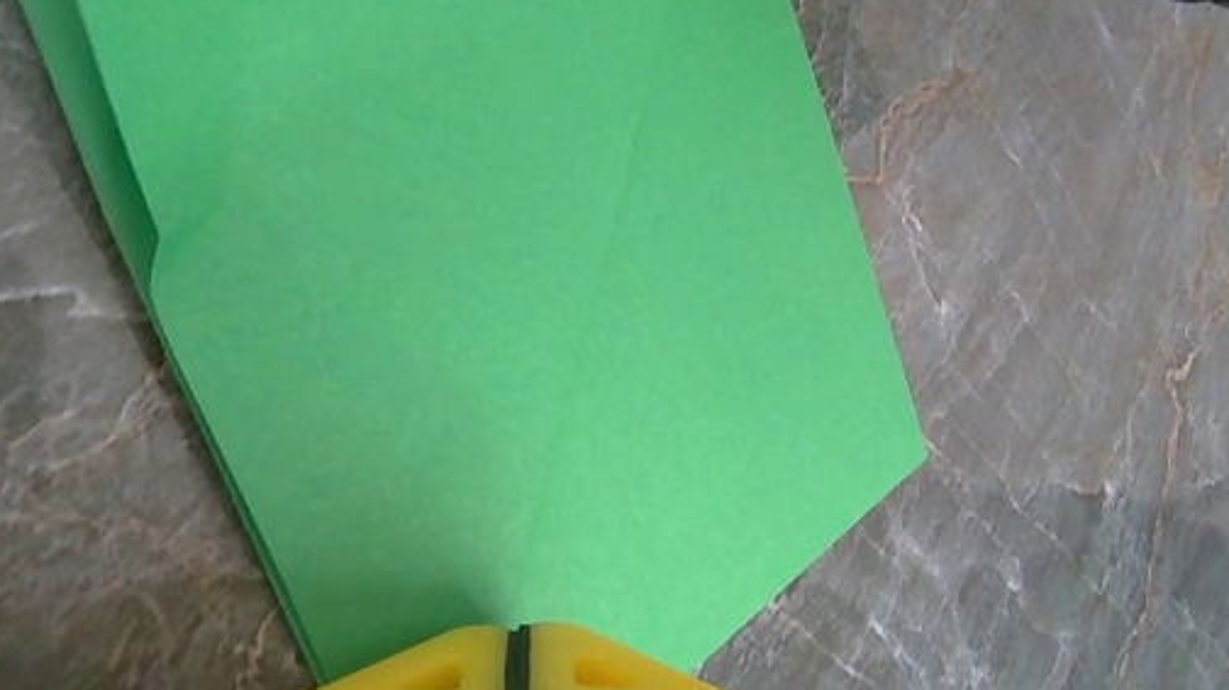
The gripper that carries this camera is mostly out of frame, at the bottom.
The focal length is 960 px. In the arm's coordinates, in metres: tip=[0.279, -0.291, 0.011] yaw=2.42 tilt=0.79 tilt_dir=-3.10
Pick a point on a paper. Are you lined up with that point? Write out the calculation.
Paper: pixel (464, 225)
Where the gripper would land if lowered straight down: (491, 670)
Error right in the image: about -0.004 m
Error up in the image: about 0.044 m
Image right, in the arm's axes = (cos(yaw), sin(yaw)) = (cos(2.42), sin(2.42)) = (-0.751, 0.661)
Image up, in the arm's axes = (-sin(yaw), cos(yaw)) = (-0.661, -0.751)
Move = error right * image right + error up * image up = -0.004 * (-0.751, 0.661) + 0.044 * (-0.661, -0.751) = (-0.026, -0.036) m
Goal = tip + move = (0.279, -0.291) + (-0.026, -0.036) = (0.253, -0.327) m
Distance to move = sqrt((-0.026)^2 + (-0.036)^2) = 0.044 m
Lined up (within 0.02 m)? 0.044 >= 0.02, so no
